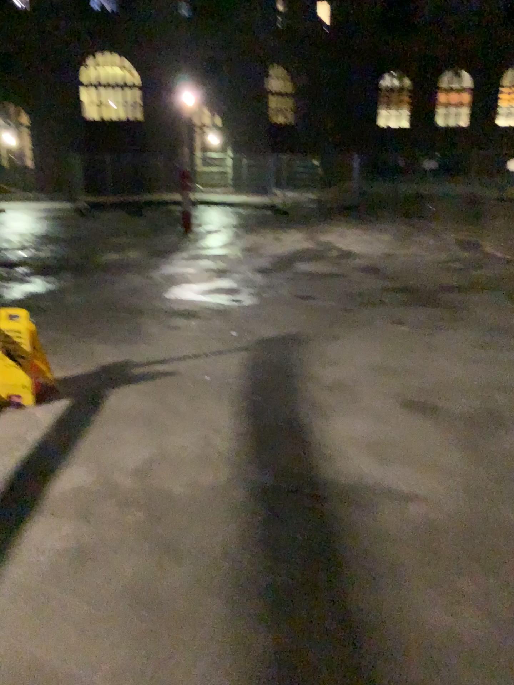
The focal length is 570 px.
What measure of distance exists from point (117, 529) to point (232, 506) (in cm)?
55

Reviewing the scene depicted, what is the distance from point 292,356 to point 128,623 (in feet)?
9.68

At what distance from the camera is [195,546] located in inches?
98.6

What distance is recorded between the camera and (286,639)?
202cm

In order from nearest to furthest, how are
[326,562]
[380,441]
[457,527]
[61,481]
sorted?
[326,562] < [457,527] < [61,481] < [380,441]

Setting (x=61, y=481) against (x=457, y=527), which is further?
(x=61, y=481)

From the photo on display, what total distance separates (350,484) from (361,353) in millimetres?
2070

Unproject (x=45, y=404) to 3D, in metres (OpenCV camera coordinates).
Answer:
(-1.44, 0.47, 3.88)

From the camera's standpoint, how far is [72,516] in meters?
2.71

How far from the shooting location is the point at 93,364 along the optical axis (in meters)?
4.61

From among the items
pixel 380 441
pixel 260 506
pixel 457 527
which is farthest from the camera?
pixel 380 441

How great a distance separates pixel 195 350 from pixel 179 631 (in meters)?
3.03

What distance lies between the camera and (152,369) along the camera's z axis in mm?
4484

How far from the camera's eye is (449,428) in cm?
347

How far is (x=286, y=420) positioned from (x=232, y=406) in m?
0.41

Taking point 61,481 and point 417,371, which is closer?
point 61,481

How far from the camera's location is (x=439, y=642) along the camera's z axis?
2000 millimetres

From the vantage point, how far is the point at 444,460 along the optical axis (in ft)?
10.3

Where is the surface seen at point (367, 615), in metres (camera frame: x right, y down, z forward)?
(0.41, 1.05, 2.12)

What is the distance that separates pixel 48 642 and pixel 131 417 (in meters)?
1.75

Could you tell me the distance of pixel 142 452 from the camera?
129 inches

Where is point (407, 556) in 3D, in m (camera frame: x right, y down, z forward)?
(0.64, 0.94, 2.42)
